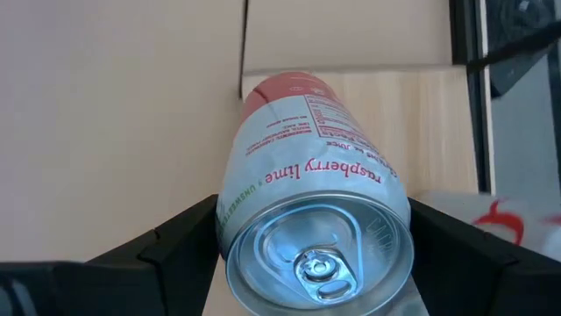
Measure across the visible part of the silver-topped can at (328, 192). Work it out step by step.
Physical span ≈ 5.3 cm
Endpoints: (220, 194), (404, 192)
Apparent span = √((404 − 220)² + (194 − 192)²) = 184 px
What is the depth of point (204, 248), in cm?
8.4
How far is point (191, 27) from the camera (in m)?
0.25
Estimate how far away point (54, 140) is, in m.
0.23
